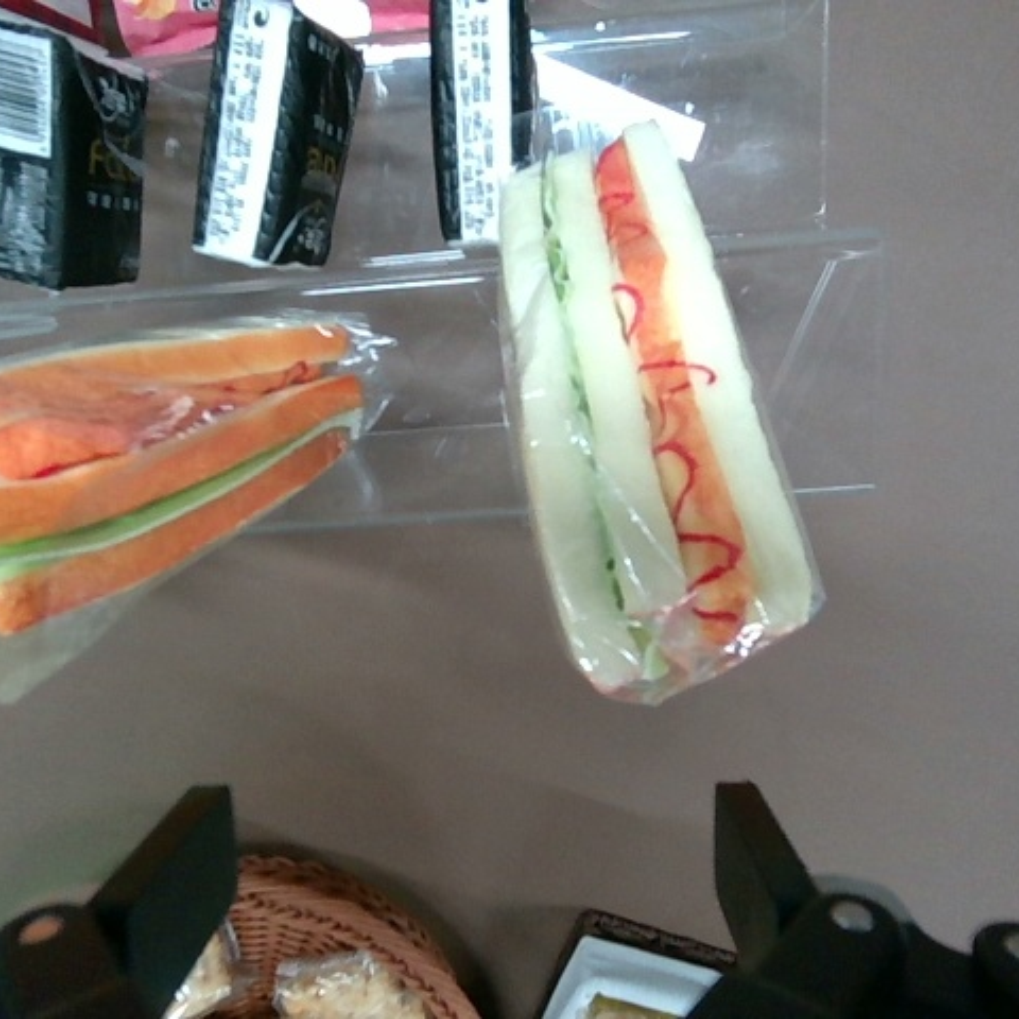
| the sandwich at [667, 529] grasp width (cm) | 5.2 |
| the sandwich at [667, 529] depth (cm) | 16.2 |
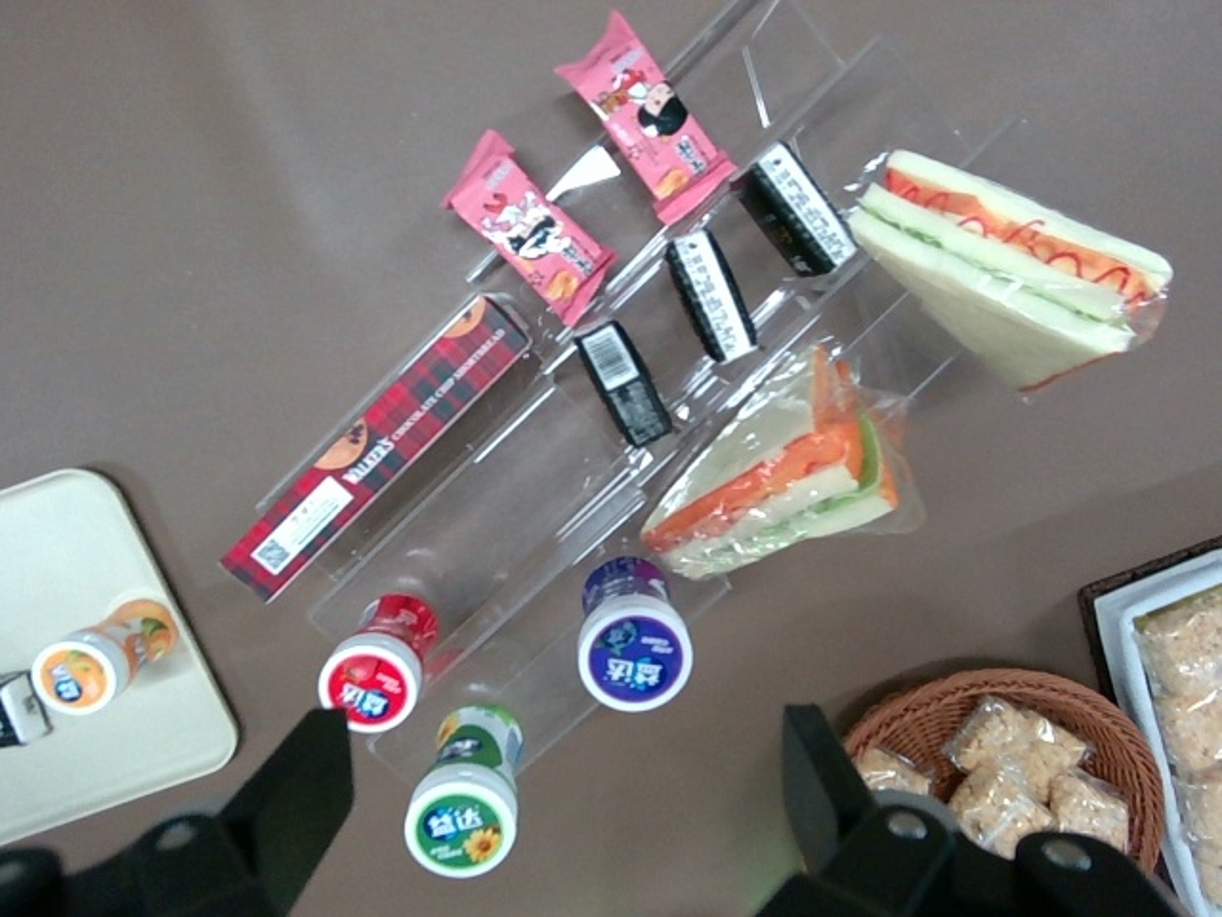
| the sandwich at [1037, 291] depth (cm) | 32.6 |
